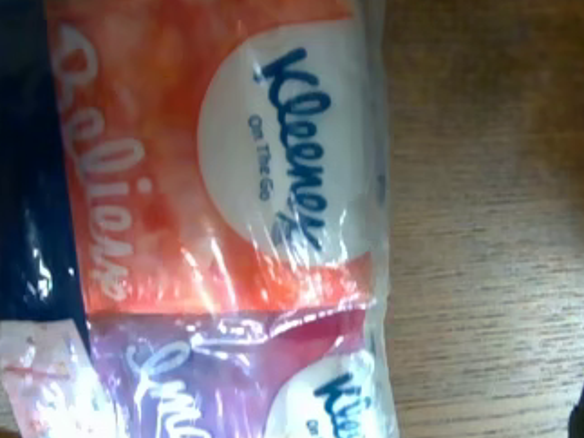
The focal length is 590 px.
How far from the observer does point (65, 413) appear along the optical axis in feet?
0.34

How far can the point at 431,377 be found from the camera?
17.6 cm

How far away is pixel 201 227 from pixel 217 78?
2.3 centimetres

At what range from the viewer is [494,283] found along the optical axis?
0.16m

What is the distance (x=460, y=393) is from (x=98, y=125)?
140mm

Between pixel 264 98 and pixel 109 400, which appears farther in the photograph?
pixel 109 400

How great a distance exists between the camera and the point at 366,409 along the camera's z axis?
0.11 meters

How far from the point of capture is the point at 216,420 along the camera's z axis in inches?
4.15

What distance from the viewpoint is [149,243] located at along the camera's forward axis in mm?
91

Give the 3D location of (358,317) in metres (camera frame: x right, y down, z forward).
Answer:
(0.011, 0.016, 0.099)

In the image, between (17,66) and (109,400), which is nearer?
(17,66)

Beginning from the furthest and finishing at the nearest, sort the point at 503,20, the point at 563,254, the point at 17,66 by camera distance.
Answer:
1. the point at 563,254
2. the point at 503,20
3. the point at 17,66

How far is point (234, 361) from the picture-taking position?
101mm

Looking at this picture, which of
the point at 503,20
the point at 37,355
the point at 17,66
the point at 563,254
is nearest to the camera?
the point at 17,66

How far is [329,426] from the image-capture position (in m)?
0.11

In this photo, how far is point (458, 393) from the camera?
0.18 metres

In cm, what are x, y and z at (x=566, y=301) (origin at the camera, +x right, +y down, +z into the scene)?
(7.7, 2.3, 16.7)

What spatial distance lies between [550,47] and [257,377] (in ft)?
0.33

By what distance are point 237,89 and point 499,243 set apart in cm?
10.3

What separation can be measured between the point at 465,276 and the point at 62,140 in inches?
4.58

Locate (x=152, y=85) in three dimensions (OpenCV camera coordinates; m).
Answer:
(-0.019, -0.019, 0.081)

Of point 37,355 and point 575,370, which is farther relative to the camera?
point 575,370

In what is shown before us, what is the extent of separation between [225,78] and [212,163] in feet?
0.04
